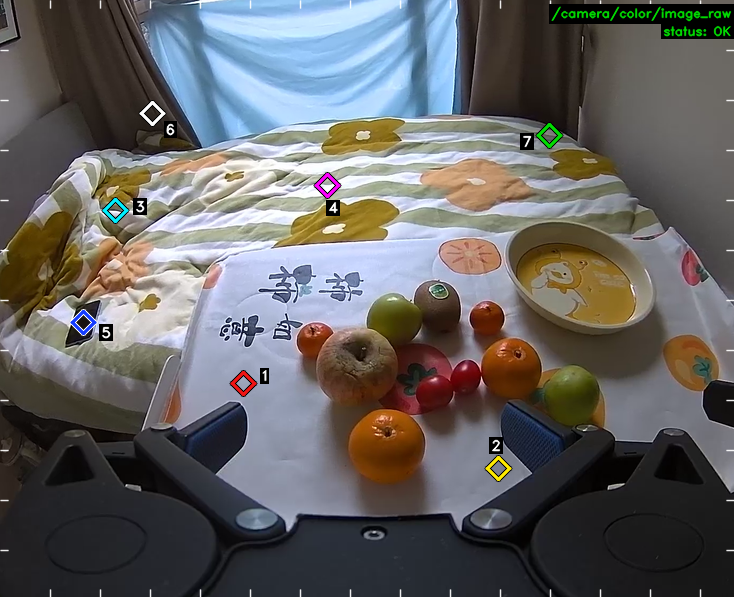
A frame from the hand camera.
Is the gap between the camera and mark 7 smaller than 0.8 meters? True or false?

False

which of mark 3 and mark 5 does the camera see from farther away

Mark 3

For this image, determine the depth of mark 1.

About 0.389 meters

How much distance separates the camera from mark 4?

About 1.065 meters

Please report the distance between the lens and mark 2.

About 0.302 meters

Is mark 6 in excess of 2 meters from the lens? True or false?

False

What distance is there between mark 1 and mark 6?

About 1.640 meters

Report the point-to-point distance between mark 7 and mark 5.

About 1.548 meters

